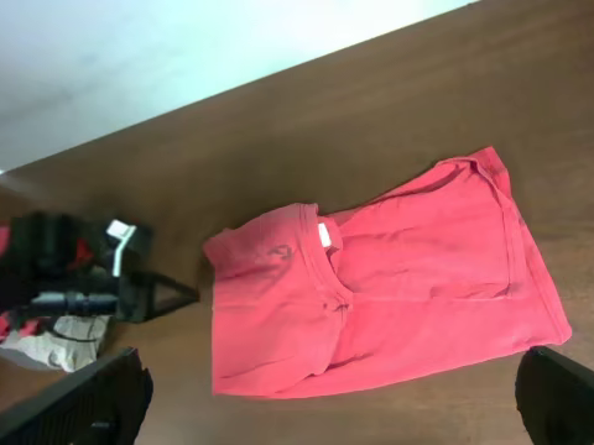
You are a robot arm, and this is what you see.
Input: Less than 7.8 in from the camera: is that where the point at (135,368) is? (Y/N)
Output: Y
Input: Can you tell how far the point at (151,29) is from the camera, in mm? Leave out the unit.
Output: 686
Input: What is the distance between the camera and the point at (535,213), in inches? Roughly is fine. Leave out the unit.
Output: 19
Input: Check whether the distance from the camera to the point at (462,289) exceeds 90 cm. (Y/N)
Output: N
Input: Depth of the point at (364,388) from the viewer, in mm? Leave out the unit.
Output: 499
